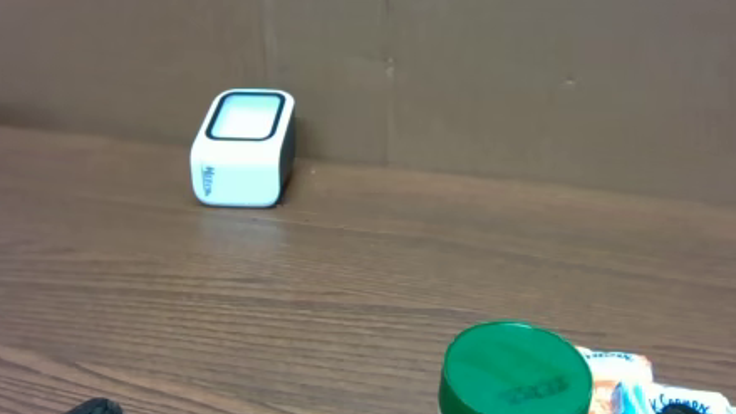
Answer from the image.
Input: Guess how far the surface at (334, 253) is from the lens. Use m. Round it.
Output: Around 0.48 meters.
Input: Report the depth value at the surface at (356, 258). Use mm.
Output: Estimated at 468 millimeters.
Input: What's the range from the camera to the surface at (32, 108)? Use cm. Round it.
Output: Somewhere near 80 centimeters.
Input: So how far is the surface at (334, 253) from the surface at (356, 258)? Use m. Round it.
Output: Best guess: 0.02 meters.
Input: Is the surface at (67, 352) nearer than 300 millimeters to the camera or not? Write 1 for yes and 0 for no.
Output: 0
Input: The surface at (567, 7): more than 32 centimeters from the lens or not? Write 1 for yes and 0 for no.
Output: 1
